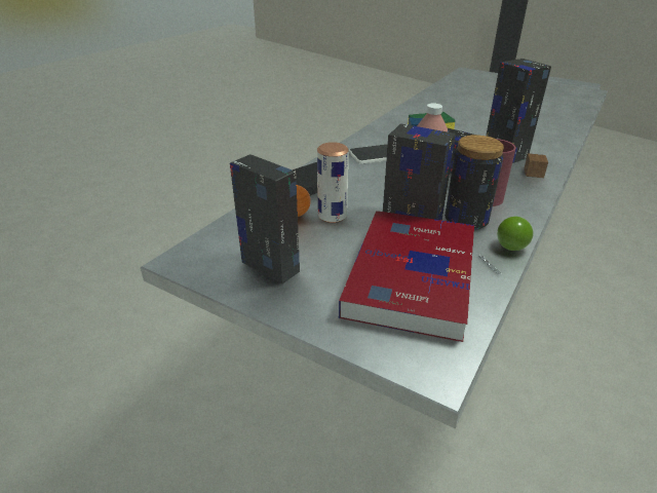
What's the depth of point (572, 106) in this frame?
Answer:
roughly 141.5 centimeters
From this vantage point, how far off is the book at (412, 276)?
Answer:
roughly 68.0 centimeters
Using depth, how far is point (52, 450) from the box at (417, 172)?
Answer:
roughly 127.7 centimeters
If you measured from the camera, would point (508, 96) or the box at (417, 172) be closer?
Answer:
the box at (417, 172)
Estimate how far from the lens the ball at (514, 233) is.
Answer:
roughly 75.5 centimeters
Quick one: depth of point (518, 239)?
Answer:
roughly 75.5 centimeters
